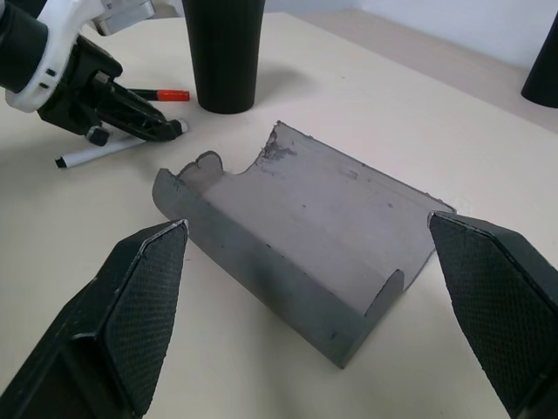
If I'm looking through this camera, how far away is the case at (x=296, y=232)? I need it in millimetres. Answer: 229
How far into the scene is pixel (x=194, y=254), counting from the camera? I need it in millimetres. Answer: 210
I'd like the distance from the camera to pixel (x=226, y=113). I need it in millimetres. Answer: 354
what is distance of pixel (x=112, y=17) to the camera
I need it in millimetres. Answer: 246
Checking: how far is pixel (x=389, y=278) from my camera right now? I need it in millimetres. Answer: 183
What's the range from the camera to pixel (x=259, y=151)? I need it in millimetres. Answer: 305
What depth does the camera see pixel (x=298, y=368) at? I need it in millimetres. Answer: 160
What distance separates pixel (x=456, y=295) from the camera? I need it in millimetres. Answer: 86
